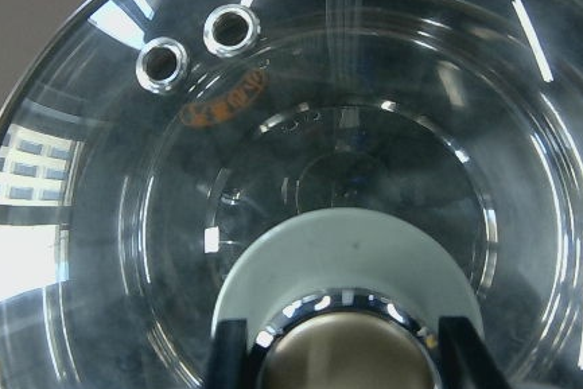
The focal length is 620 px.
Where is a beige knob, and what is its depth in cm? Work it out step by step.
Pixel: (348, 380)
Opposite edges: (261, 379), (432, 379)
Size in pixels = 432 − 261 = 171 px
Actual size ≈ 3.6 cm
Distance = focal length × actual size ÷ size in pixels = 620 × 3.6 ÷ 171 = 13.1 cm
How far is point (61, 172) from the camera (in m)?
0.206
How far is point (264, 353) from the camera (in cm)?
13.4
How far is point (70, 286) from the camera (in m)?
0.212
